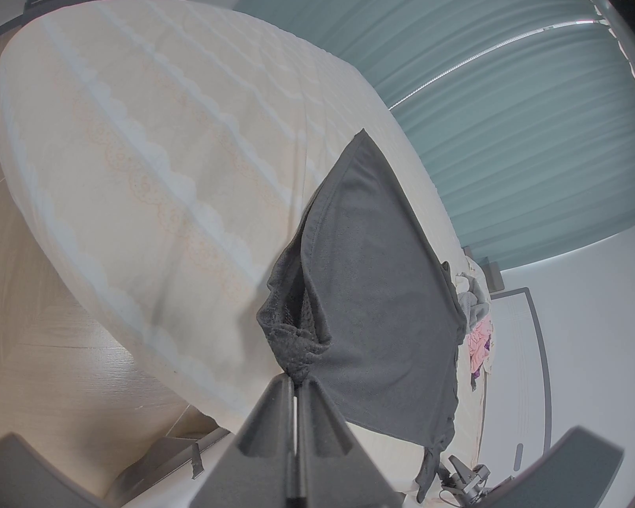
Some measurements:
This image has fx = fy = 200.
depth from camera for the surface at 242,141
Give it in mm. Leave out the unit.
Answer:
163
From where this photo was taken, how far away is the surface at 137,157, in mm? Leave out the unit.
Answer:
95
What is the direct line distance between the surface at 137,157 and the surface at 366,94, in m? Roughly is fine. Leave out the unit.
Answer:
0.96
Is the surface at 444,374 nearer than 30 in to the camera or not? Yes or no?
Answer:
Yes
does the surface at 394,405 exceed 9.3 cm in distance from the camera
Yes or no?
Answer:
Yes
